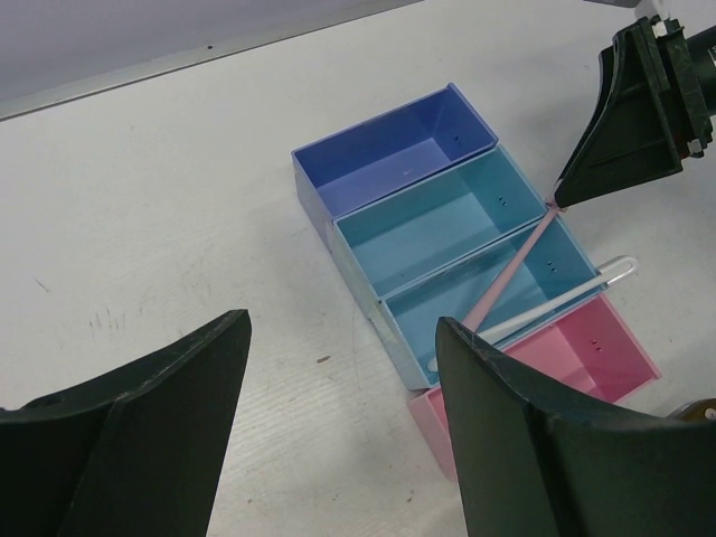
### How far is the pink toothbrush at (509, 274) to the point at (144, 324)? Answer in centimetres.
31.4 centimetres

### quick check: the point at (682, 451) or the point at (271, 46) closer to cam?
the point at (682, 451)

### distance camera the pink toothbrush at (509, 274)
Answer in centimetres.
36.5 centimetres

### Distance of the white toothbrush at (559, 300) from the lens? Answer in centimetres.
34.8 centimetres

